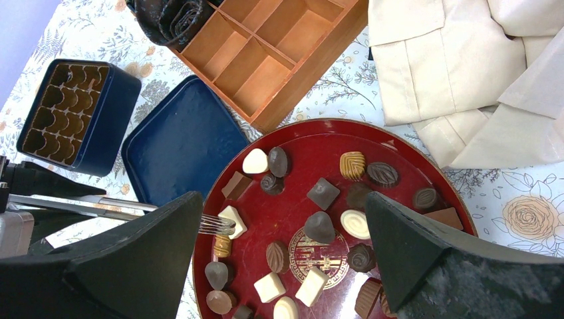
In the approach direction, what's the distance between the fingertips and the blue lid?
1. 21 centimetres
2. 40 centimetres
1

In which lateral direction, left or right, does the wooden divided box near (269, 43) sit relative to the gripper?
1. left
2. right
1

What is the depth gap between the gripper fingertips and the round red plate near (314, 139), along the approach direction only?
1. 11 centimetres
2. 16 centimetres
2

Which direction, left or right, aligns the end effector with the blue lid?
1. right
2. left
2

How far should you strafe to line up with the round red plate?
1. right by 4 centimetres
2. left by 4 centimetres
1

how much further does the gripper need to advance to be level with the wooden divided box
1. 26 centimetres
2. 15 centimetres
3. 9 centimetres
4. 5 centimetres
1

